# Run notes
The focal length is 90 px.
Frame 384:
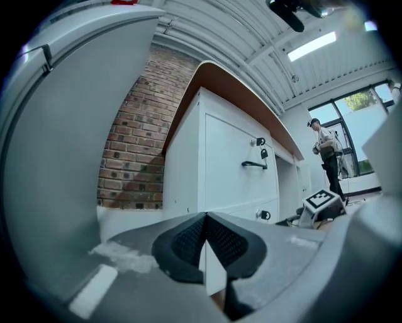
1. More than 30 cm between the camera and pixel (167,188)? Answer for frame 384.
yes
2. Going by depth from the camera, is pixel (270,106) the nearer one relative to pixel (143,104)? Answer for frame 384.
no
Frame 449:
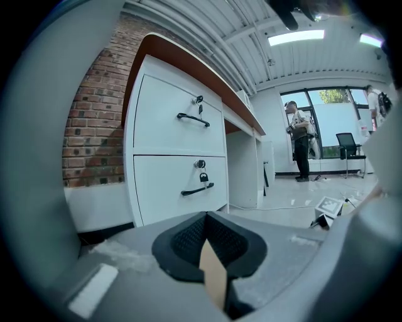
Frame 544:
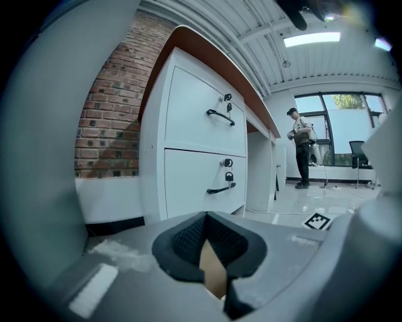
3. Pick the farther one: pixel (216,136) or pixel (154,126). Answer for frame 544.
pixel (216,136)
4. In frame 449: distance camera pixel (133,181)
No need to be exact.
14 cm
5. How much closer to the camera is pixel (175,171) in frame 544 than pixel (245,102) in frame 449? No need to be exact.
140 cm
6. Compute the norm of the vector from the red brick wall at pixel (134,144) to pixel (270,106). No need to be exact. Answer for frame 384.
308 cm
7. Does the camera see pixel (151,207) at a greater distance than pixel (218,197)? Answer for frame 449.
no
